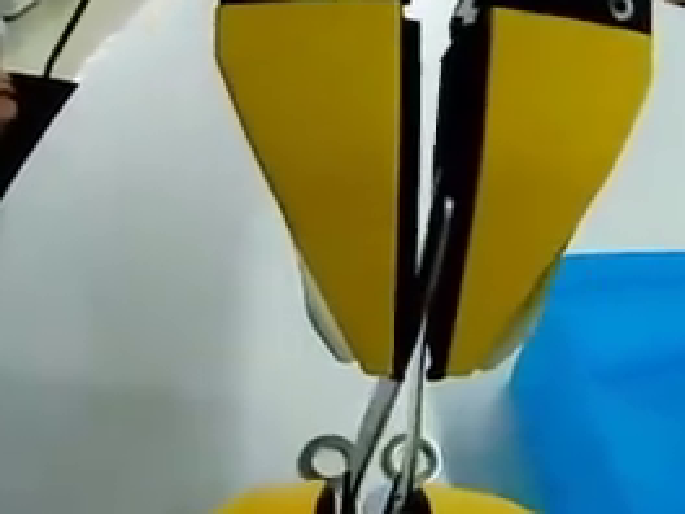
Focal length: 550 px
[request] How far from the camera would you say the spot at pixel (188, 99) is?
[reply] 330 mm
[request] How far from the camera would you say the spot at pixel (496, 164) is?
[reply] 59 mm
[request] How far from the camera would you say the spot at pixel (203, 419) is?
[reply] 171 mm
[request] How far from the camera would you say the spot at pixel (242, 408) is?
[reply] 175 mm
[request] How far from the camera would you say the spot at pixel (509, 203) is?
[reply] 61 mm
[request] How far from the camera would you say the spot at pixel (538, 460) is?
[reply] 157 mm
